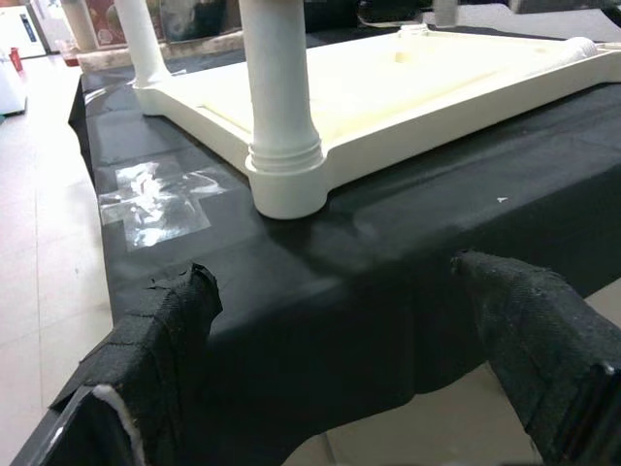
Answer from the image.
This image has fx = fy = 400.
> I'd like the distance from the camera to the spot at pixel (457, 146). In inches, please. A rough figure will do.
Somewhere near 12 inches.
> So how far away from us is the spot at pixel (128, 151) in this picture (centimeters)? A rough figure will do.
Close to 37 centimeters.
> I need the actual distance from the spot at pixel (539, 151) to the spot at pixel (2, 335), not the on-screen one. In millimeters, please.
approx 1404 millimeters
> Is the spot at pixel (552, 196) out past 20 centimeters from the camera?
Yes
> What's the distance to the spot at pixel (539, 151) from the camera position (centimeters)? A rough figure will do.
Estimated at 30 centimeters.
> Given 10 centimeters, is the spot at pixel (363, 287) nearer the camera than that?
No
